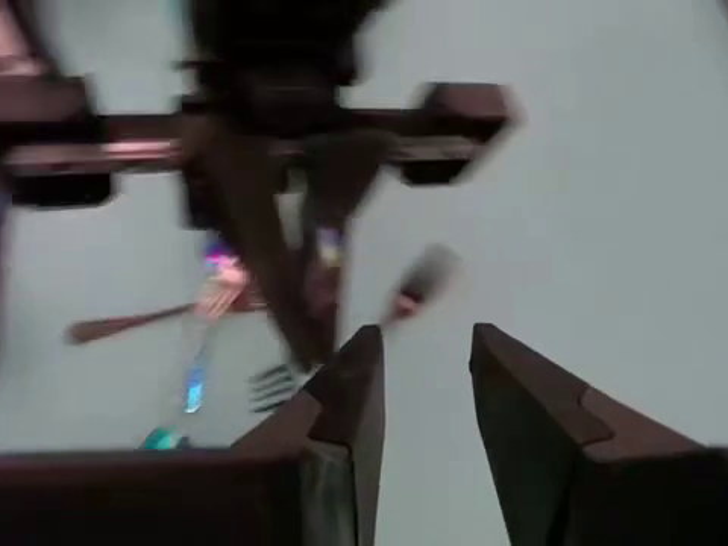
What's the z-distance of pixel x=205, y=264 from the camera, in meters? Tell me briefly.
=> Depth: 0.433m.
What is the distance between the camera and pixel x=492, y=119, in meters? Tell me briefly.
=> Pixel x=492, y=119 sits about 0.184m away.
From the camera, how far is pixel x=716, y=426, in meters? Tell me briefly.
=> 0.339m.
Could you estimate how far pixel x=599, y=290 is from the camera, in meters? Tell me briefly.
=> Looks like 0.384m.
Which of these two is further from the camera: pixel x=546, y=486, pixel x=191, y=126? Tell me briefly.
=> Pixel x=191, y=126 sits farther back.
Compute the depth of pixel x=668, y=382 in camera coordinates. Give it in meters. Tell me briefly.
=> Around 0.354m.
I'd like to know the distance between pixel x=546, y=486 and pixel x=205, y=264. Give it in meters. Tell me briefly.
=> The distance is about 0.401m.
